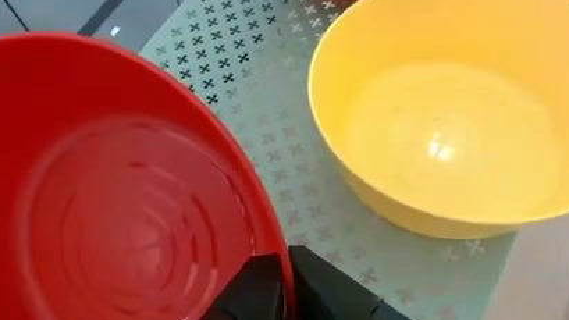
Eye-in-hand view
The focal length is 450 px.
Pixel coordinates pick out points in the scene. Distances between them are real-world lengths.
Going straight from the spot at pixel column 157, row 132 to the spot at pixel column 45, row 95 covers 1.3 inches.
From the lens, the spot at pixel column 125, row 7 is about 67.1 inches away.
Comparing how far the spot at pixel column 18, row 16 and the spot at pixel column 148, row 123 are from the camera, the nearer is the spot at pixel column 148, row 123.
